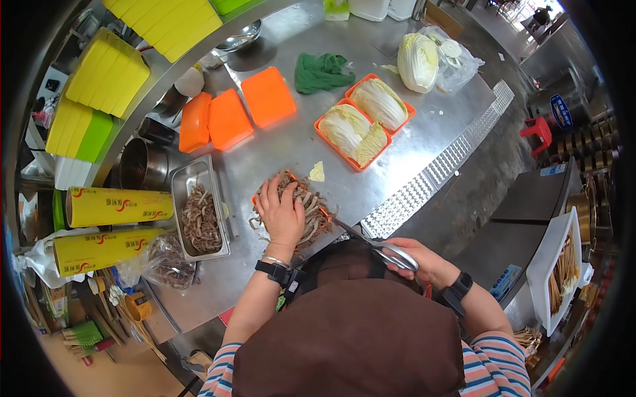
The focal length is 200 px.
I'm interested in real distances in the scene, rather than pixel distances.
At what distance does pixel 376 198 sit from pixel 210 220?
0.42 meters

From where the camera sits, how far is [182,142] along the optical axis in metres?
0.49

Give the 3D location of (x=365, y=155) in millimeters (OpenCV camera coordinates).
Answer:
(116, -99, 453)

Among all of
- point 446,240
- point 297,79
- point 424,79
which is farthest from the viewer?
point 446,240

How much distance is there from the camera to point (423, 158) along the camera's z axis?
0.50m

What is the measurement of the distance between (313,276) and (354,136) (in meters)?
0.32

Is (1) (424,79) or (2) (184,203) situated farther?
(2) (184,203)

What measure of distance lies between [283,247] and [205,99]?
460 millimetres

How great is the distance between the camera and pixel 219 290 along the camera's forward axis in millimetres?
507

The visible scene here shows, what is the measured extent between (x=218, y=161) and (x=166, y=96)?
32.1cm

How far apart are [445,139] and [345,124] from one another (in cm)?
30.6

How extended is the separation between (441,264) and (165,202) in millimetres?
714

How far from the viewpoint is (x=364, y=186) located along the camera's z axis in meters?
0.49

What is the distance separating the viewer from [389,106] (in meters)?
0.44

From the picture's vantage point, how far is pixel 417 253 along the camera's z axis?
326 mm

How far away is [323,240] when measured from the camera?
1.619 ft

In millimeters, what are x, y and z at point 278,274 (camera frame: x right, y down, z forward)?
(-72, 151, 381)

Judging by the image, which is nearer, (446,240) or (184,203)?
(184,203)

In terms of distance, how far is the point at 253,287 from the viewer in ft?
1.14

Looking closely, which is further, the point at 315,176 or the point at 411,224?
the point at 411,224

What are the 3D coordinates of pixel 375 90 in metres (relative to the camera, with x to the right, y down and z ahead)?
(0.150, -0.264, 0.435)

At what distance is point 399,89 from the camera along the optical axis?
49.8 centimetres

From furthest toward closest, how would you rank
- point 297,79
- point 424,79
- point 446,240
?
point 446,240
point 297,79
point 424,79
